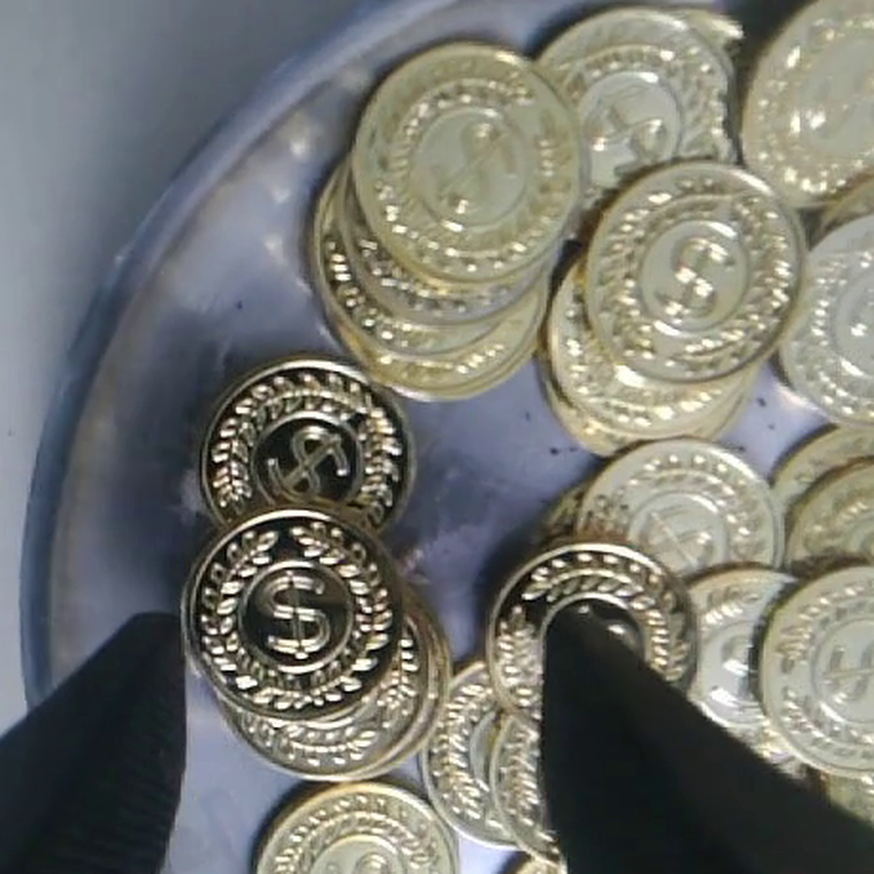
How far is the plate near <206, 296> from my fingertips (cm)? Approx. 5.9 centimetres.
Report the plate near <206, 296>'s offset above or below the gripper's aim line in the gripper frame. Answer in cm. Up 4.2 centimetres.
